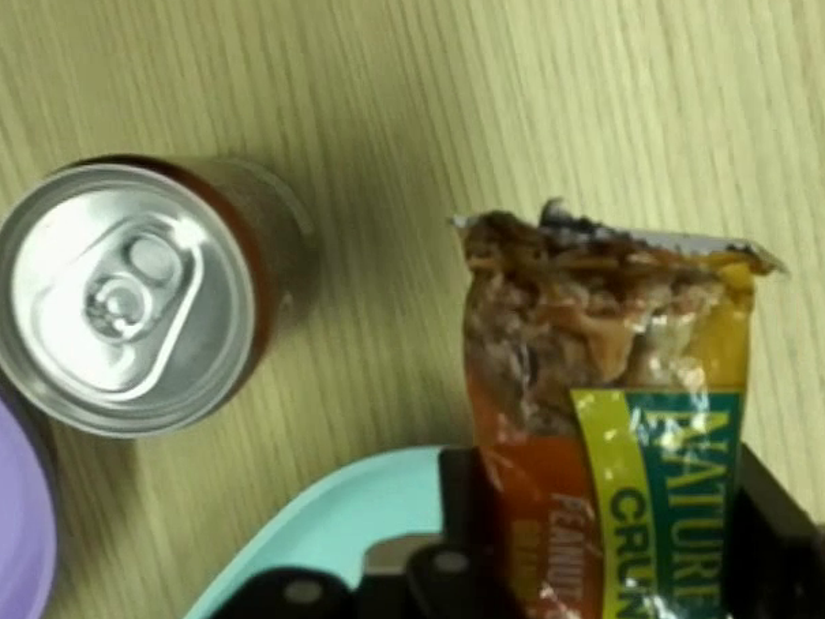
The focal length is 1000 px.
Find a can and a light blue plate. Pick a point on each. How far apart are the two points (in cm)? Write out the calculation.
Can: at (149, 265), depth ≈ 19.5 cm
Light blue plate: at (372, 503), depth ≈ 31.0 cm
Offset in the image plane ≈ 7.0 cm
Depth offset = 31.0 - 19.5 = 11.5 cm
Total distance = √(offset in the image plane² + depth offset²) = √(7.0² + 11.5²) = 13.5 cm
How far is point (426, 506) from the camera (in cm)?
31.0
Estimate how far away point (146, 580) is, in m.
0.32
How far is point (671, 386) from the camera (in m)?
0.14
